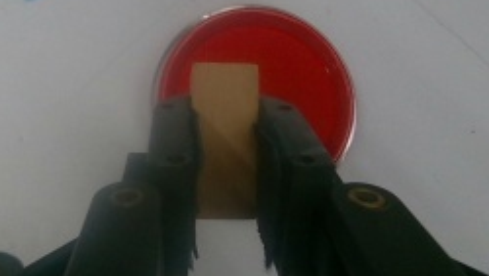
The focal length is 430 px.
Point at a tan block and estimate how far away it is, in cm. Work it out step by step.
Location: (223, 132)
Endpoints: (224, 63), (224, 218)
Apparent size = 218 − 63 = 155 px
Actual size ≈ 3.7 cm
Depth = focal length × actual size / apparent size = 430 × 3.7 / 155 = 10.3 cm
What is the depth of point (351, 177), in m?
0.176
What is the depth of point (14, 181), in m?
0.167
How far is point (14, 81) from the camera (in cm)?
17.4
